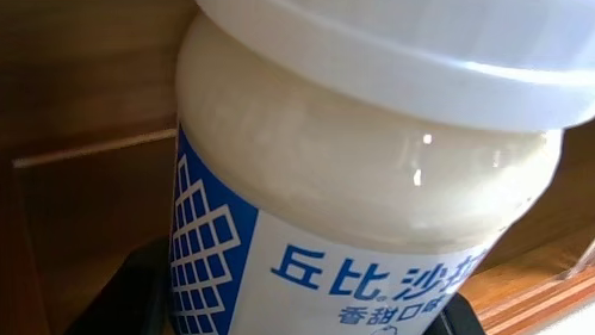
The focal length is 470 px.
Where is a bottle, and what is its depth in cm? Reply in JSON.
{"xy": [379, 93], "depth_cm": 5.0}
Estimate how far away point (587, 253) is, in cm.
17.3
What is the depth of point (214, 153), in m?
0.061
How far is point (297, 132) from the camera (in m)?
0.055
